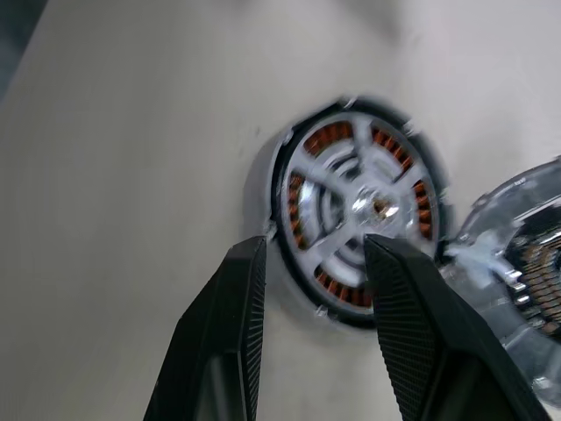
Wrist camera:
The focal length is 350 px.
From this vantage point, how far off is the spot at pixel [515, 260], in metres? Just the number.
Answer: 0.123
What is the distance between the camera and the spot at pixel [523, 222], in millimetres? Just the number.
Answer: 125
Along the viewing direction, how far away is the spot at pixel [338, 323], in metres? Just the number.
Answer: 0.132
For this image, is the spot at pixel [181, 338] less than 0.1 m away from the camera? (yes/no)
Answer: Yes
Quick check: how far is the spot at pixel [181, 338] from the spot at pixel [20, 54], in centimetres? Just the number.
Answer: 12.4
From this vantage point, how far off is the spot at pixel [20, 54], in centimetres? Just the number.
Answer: 12.2
